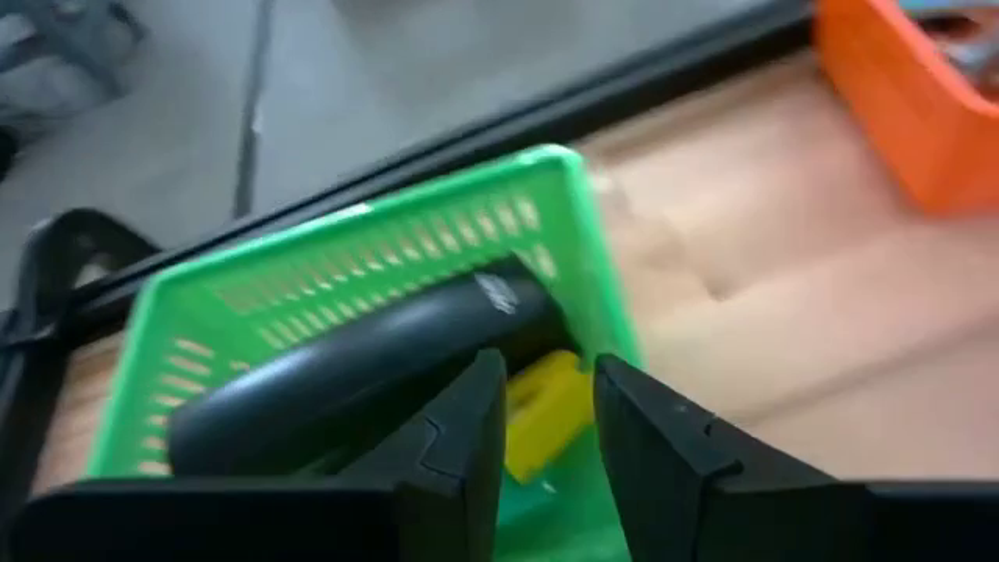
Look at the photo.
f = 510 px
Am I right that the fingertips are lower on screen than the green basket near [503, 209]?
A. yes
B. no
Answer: A
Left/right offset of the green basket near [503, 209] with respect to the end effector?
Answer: 1.1 centimeters left
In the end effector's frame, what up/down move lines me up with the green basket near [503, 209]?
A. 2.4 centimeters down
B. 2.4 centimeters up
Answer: B
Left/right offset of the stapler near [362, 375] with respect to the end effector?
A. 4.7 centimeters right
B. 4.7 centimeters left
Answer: B
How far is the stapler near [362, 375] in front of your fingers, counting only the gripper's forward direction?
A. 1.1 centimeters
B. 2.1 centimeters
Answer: B
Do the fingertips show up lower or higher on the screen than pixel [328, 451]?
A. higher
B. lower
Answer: A
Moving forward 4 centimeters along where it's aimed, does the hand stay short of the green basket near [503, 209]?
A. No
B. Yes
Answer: B
